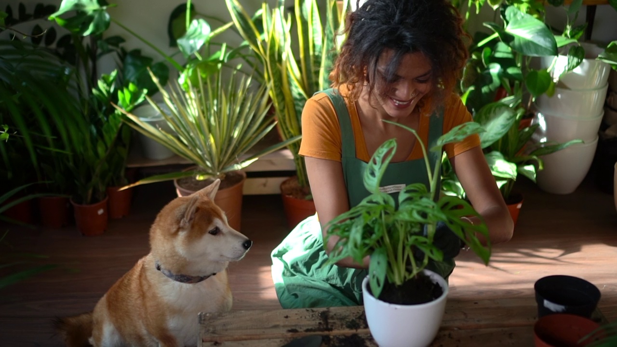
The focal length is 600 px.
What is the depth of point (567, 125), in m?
2.89
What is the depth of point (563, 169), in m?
3.00
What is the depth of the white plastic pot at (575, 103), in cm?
282.8
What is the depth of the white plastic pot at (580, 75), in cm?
275.2
